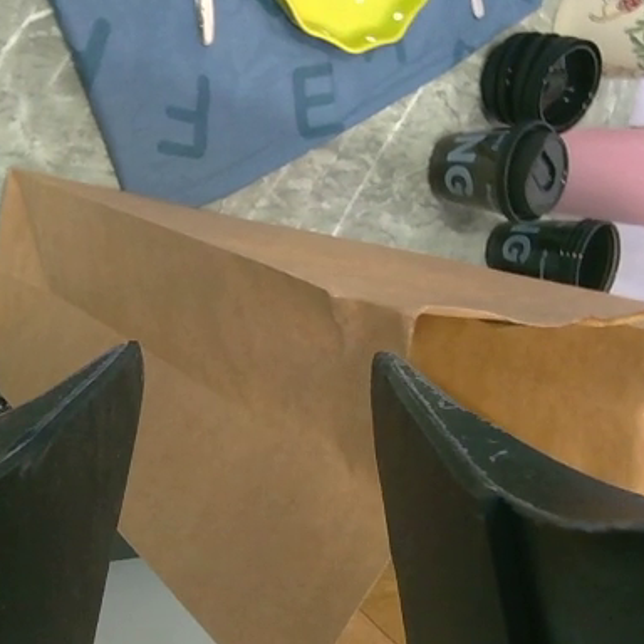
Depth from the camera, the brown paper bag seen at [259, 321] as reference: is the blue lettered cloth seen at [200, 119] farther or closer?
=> farther
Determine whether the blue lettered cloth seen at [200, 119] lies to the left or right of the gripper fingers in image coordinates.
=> left
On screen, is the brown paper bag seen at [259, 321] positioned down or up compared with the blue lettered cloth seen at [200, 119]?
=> down
